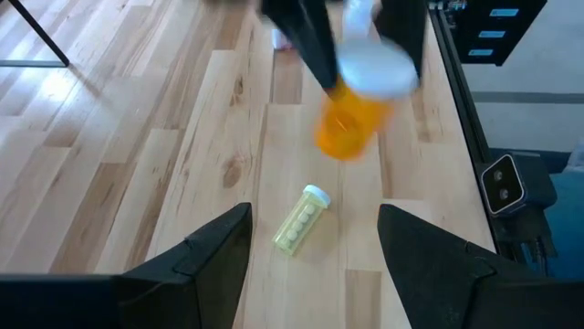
To line up with the white cap seen at 376,64, the gripper must shift right.
The yellow-green medicine bottle sits 18.1 cm from the gripper's fingertips.
The camera depth at the white cap seen at 376,64 is 15.5 cm.
